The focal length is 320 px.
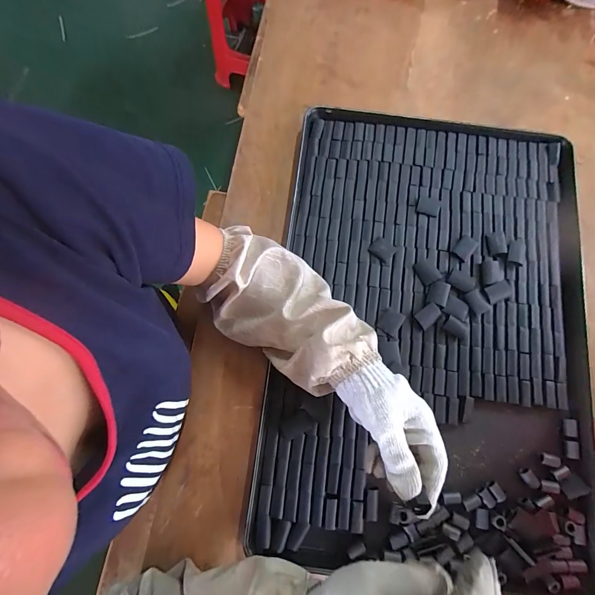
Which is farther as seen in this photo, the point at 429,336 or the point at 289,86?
the point at 289,86

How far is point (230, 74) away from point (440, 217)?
1386 mm

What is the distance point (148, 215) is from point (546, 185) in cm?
52.7

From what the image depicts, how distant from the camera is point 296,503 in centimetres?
35.1

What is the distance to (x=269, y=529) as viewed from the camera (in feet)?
1.115

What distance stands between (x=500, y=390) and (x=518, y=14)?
0.648m

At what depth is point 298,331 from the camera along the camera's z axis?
328mm

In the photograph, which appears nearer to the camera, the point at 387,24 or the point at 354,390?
the point at 354,390

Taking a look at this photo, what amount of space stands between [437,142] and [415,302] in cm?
25.3

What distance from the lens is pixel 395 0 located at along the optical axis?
562mm

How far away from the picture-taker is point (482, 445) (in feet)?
1.237

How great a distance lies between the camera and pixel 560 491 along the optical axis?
0.353 m

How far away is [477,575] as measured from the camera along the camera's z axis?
0.198 metres

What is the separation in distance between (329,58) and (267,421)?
0.561 m

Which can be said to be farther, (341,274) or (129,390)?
(341,274)

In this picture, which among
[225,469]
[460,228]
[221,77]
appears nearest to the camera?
[225,469]

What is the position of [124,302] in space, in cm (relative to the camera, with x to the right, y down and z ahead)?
(-12.6, 0.4, 23.6)

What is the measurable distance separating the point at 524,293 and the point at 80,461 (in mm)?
516

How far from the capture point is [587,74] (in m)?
0.523

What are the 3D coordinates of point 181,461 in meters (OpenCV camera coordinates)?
(-0.138, 0.196, 0.375)

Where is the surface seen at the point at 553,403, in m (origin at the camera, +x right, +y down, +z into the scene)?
(0.315, 0.130, 0.376)

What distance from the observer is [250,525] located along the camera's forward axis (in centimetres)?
34.2

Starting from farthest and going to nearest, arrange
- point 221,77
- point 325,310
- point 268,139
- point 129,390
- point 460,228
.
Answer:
point 221,77 > point 268,139 > point 460,228 > point 325,310 > point 129,390
